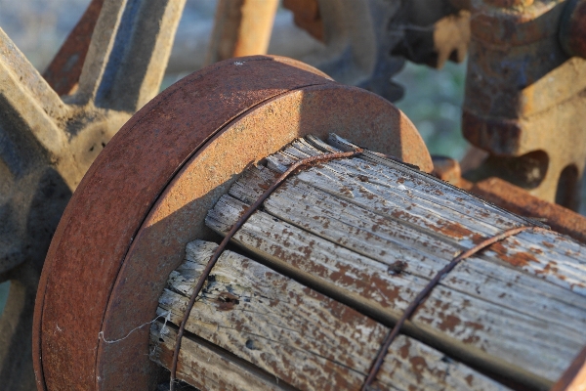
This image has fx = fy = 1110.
Query: What depth does the camera see the rusty wire wrap at pixel (233, 233) at?
[A] 284.6cm
[B] 141.6cm
[C] 70.4cm
Result: [C] 70.4cm
